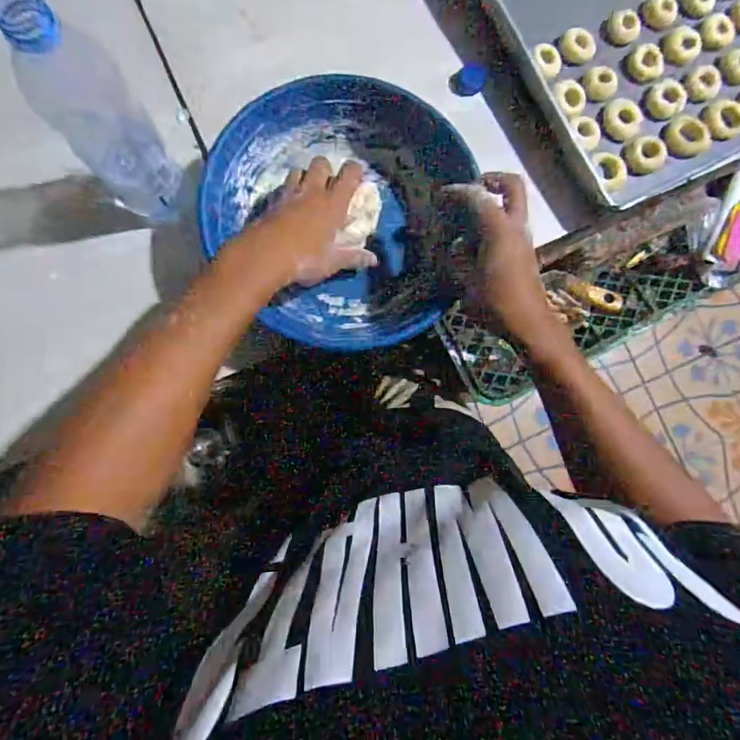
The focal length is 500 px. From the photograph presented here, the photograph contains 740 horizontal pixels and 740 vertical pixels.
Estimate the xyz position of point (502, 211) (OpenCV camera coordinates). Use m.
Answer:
(0.117, -0.141, 0.428)

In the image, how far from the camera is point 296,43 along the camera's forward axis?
0.68 meters

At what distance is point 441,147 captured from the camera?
1.628 ft

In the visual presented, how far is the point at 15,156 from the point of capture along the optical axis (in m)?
0.64

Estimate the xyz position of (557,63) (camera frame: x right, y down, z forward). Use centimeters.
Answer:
(21.2, -34.7, 53.7)

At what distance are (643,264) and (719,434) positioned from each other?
1118 mm

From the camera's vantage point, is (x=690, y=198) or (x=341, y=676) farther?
(x=690, y=198)

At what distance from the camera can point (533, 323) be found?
0.42 metres

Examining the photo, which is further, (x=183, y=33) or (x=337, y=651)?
(x=183, y=33)

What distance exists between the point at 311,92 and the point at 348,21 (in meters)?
0.29

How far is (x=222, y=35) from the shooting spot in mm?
653

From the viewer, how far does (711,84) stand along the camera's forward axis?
1.839 feet

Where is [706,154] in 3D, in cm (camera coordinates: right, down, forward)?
(39.6, -25.5, 55.9)

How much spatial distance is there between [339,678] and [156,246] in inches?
17.38

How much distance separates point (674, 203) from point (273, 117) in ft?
1.76

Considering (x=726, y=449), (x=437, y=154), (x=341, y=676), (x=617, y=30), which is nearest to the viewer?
(x=341, y=676)

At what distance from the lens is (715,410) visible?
155.5 centimetres

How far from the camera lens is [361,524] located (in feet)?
1.19

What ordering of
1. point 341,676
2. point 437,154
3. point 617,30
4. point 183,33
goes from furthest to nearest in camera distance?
point 183,33
point 617,30
point 437,154
point 341,676

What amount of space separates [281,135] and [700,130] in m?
0.48

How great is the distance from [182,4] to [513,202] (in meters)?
0.53

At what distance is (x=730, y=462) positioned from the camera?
60.84 inches

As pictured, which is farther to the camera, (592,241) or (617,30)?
(592,241)
